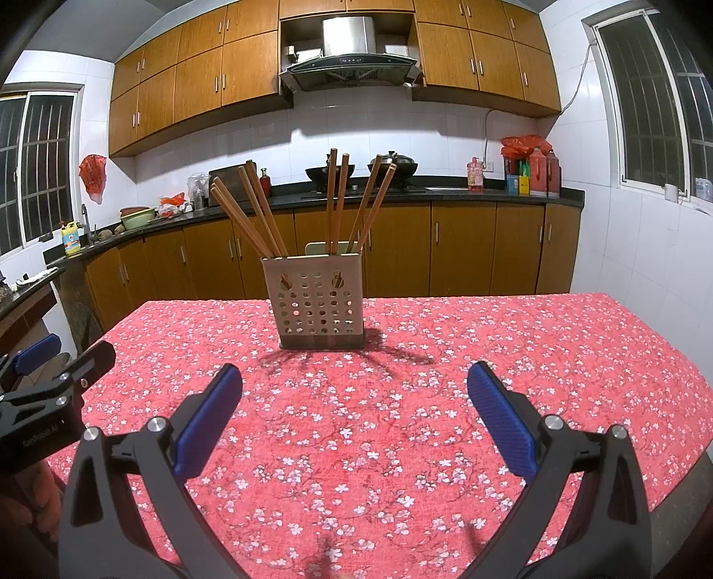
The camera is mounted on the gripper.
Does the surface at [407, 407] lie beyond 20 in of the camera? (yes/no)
no
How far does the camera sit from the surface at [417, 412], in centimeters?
26.9 cm
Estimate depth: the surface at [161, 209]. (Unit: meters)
1.737 m
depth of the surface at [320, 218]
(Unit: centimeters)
143.1 cm
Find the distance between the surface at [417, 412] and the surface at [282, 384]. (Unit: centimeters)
16.7 cm
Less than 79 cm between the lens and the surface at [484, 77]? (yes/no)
no
